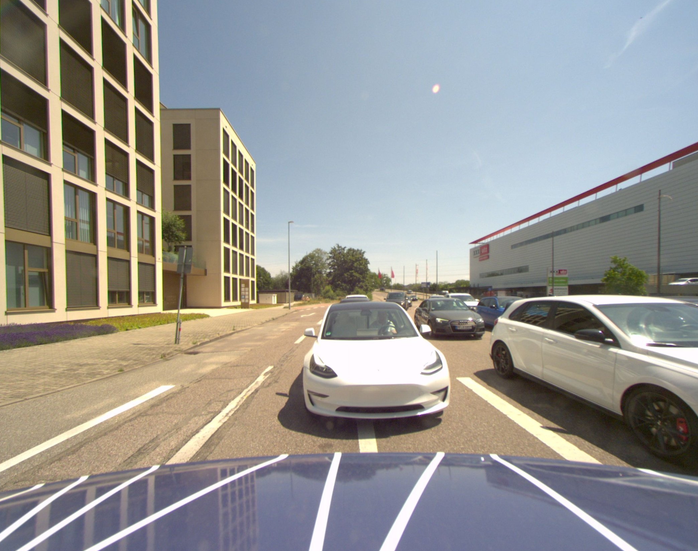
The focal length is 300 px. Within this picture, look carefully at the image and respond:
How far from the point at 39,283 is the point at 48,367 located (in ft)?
33.1

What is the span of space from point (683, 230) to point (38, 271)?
94.8 metres

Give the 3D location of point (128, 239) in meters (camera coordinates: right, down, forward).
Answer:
(-14.52, -2.31, 19.65)

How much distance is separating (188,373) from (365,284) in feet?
236

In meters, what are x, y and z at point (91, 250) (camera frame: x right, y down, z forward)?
(-14.47, -1.33, 16.63)

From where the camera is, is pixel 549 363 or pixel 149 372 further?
pixel 149 372

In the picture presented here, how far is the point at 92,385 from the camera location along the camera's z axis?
6.13 meters

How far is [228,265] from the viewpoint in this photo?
3740cm

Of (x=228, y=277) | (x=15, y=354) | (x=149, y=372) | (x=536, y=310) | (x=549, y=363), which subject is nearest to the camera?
(x=549, y=363)

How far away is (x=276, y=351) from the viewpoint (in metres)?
9.33

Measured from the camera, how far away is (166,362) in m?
8.47

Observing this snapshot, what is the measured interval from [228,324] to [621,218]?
315 ft

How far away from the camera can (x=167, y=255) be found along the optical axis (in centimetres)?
2860

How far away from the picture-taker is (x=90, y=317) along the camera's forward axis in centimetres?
1610

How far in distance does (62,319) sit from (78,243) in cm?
414

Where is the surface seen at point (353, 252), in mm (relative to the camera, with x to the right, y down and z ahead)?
(828, -5531, 79474)

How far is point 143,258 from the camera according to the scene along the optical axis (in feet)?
68.9

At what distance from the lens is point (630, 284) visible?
37816 mm

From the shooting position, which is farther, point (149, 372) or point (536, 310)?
point (149, 372)

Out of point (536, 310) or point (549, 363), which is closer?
point (549, 363)

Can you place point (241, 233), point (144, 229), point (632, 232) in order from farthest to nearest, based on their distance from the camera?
point (632, 232)
point (241, 233)
point (144, 229)

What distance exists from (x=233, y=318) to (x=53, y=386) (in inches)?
665

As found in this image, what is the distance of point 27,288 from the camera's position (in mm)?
13088
